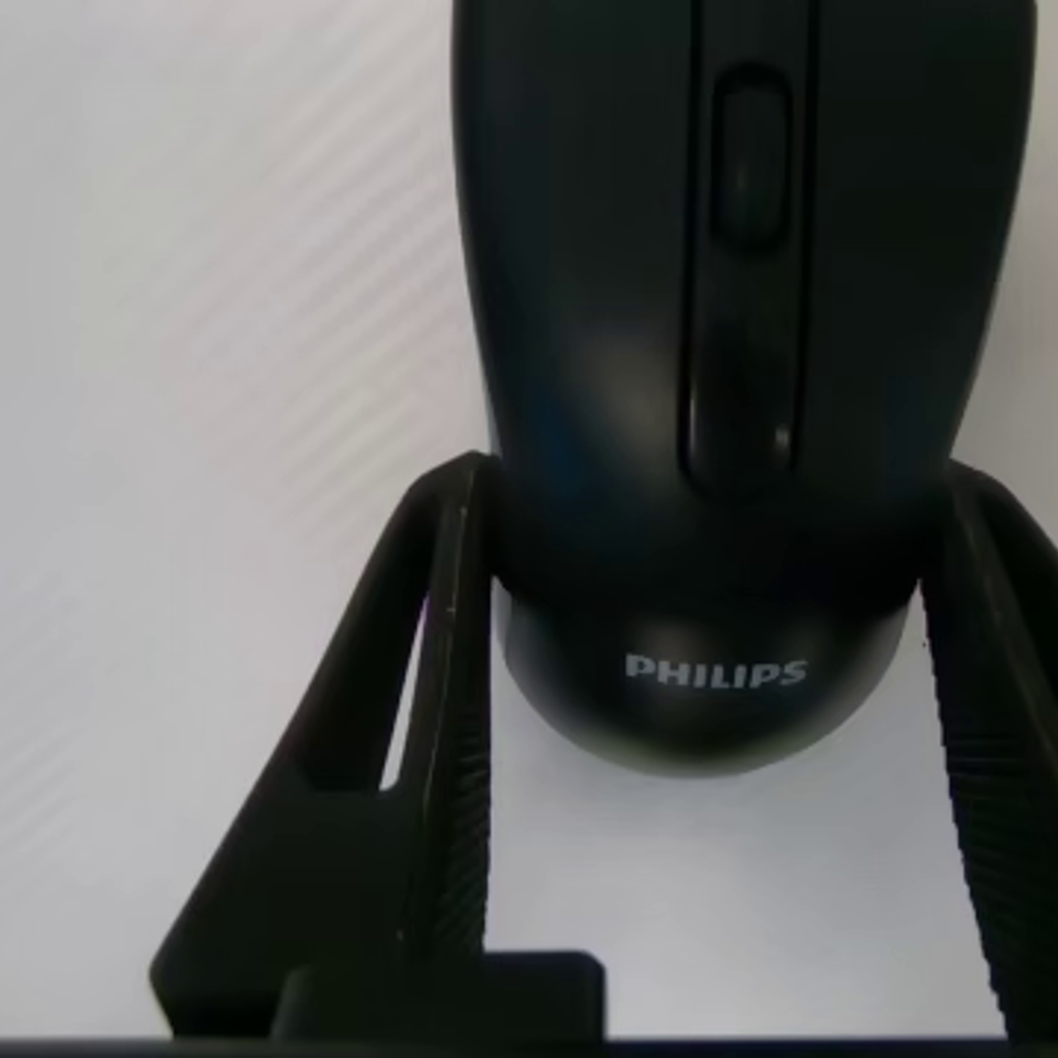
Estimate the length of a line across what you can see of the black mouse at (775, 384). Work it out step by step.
Physical span ≈ 5.1 cm
Opposite edges: (486, 384), (971, 384)
Span in pixels = 971 - 486 = 485 px
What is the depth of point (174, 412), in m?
0.162
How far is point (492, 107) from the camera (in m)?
0.089
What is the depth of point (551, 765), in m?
0.190
